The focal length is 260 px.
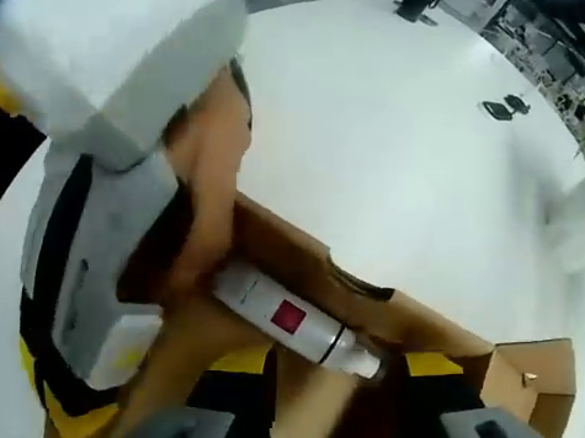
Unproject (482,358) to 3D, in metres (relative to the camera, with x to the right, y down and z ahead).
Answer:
(0.088, 0.066, 0.085)

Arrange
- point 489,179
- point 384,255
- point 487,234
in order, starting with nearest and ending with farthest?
point 384,255 → point 487,234 → point 489,179

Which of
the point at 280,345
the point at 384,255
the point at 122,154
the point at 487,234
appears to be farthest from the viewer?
the point at 487,234

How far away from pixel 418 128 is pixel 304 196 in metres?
0.19

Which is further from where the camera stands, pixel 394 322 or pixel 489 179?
pixel 489 179

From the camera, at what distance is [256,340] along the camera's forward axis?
0.15m

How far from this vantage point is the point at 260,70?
0.28 meters

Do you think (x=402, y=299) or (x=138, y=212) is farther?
(x=402, y=299)

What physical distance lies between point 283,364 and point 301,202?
124mm

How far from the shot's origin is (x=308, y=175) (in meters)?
0.22

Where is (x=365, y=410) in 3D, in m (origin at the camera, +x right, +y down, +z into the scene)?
(0.046, 0.131, 0.138)

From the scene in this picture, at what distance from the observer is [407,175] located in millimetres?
245

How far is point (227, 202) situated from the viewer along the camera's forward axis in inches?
3.43

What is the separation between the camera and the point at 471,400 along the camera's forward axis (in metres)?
0.05

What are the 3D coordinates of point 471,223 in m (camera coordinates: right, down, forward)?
(0.195, 0.002, 0.238)

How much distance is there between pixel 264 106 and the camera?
25.0cm

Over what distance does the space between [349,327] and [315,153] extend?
15.7 centimetres

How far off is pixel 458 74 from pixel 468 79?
3.2 centimetres

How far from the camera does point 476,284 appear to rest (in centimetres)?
20.7

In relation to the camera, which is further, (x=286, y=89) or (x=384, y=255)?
(x=286, y=89)

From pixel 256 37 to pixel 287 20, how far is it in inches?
3.86

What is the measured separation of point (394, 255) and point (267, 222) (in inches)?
5.81

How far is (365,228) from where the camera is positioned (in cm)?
21.1
